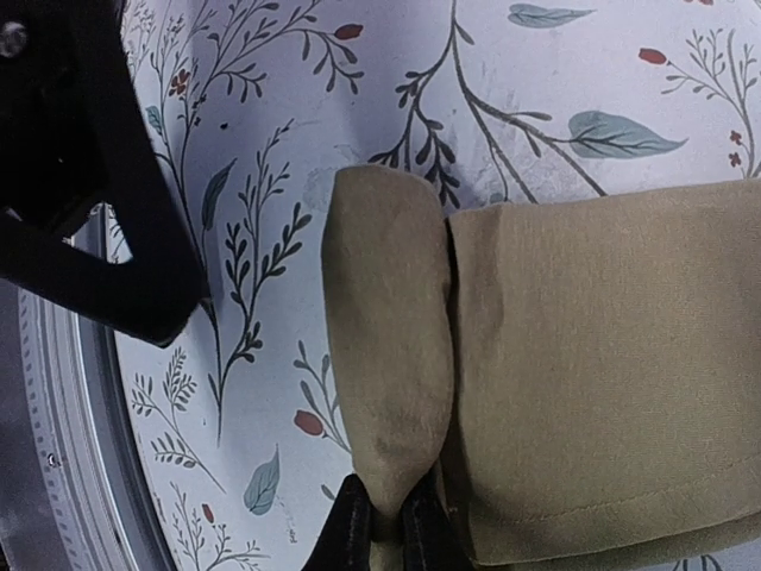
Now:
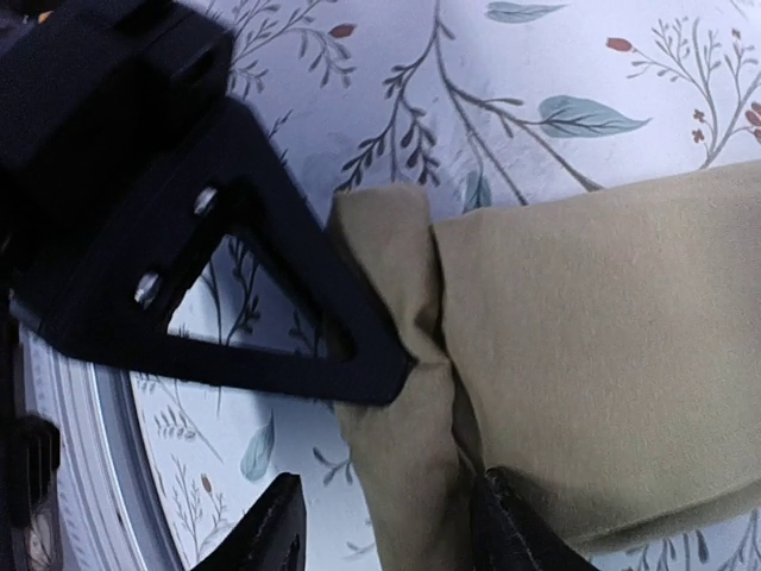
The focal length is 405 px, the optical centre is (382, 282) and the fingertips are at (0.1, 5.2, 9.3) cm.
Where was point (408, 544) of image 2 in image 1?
out of view
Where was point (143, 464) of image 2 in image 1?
[142, 488]
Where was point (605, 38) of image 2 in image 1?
[638, 49]
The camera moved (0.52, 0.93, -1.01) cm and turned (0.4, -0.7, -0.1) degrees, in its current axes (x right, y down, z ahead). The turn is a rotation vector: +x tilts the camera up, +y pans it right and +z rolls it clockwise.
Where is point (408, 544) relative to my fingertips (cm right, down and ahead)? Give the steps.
In image 1: out of view, so can't triangulate
Estimated depth: about 9.3 cm
Right of the camera: about 0.7 cm
Down from the camera: about 7.0 cm
From the fingertips = (right, down, depth) - fingertips = (0.7, 7.0, 9.3) - (0.1, 5.2, 9.3) = (0.6, 1.8, 0.0) cm
Is that point where the fingertips would close? maybe
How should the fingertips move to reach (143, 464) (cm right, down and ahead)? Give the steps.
In image 1: (142, 488)
Lens distortion: too large to triangulate
Estimated depth: about 18.9 cm
Right of the camera: about -13.8 cm
Down from the camera: about 10.5 cm
From the fingertips = (right, down, depth) - fingertips = (-13.8, 10.5, 18.9) - (0.1, 5.2, 9.3) = (-13.9, 5.3, 9.6) cm
Is that point where the fingertips would close? no
